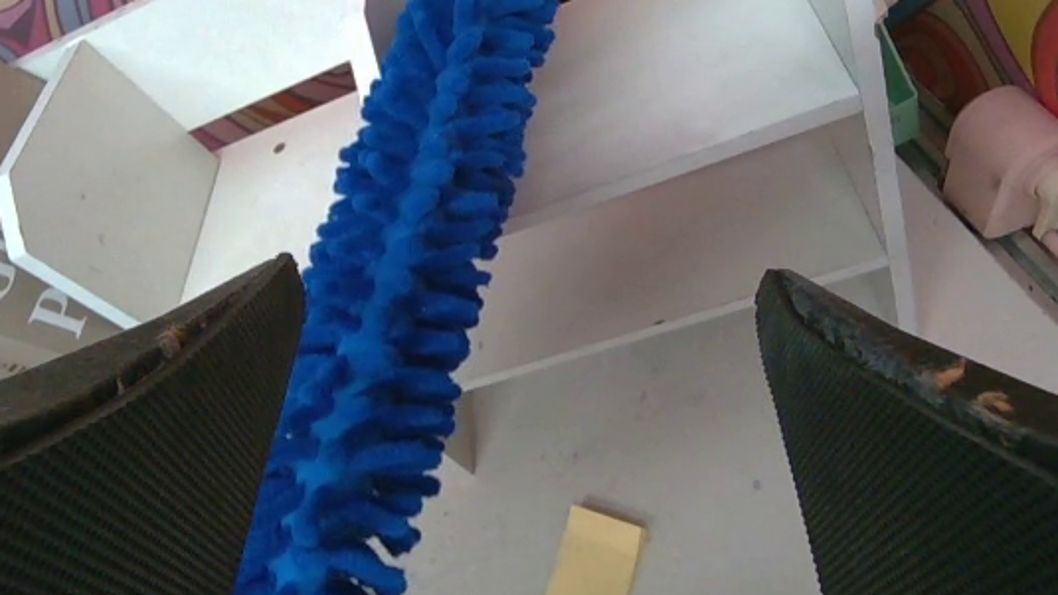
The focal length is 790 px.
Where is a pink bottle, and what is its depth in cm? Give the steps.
Location: (1011, 176)
Opposite edges: (999, 236), (1040, 106)
Span in the image = √((1040 - 999)² + (236 - 106)²) = 136 px
Physical span ≈ 9.1 cm
Depth = focal length × physical span / span in the image = 790 × 9.1 / 136 = 52.9 cm
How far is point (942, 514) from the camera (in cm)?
8.2
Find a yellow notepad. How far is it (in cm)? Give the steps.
Location: (590, 586)
Opposite edges: (555, 569), (629, 591)
Span in the image = √((629 - 555)² + (591 - 569)²) = 77 px
Physical span ≈ 5.0 cm
Depth = focal length × physical span / span in the image = 790 × 5.0 / 77 = 51.3 cm
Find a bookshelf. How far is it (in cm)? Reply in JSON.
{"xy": [708, 137], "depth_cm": 34.9}
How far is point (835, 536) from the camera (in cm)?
11.0
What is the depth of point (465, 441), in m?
0.584
